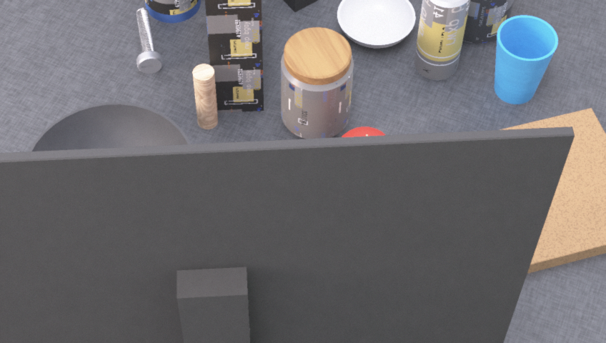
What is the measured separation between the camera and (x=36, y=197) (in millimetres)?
820

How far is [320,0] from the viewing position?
146.4 cm

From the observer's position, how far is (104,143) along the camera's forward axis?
1.30 metres

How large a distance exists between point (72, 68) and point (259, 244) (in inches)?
23.10

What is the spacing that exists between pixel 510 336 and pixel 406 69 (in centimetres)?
36.9

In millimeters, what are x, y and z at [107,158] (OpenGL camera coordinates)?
(-133, 9, -788)

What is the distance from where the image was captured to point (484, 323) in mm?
1028

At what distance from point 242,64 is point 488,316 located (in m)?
0.43

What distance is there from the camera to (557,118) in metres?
1.33

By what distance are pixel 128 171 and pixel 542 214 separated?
0.32 meters

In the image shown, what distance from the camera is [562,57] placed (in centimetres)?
141.5

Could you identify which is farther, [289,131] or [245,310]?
[289,131]

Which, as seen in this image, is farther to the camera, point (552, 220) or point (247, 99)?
point (247, 99)

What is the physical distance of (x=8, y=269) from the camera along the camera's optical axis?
897 millimetres

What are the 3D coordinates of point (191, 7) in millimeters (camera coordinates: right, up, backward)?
(-139, 203, -1431)

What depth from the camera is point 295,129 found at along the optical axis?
1326 millimetres

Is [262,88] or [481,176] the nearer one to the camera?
[481,176]
